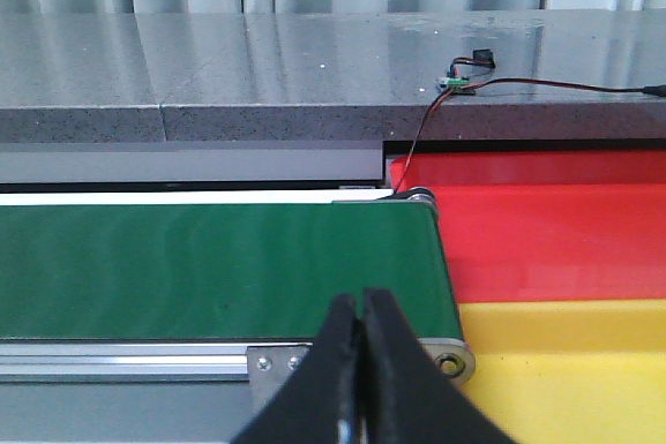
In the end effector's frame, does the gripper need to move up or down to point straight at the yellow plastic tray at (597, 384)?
In gripper coordinates, the vertical direction toward the yellow plastic tray at (597, 384) is down.
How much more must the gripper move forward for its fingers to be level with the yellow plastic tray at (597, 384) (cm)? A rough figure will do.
The axial distance from the jaws to the yellow plastic tray at (597, 384) is 18 centimeters.
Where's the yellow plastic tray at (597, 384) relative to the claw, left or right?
To center on the yellow plastic tray at (597, 384), the arm must translate right.
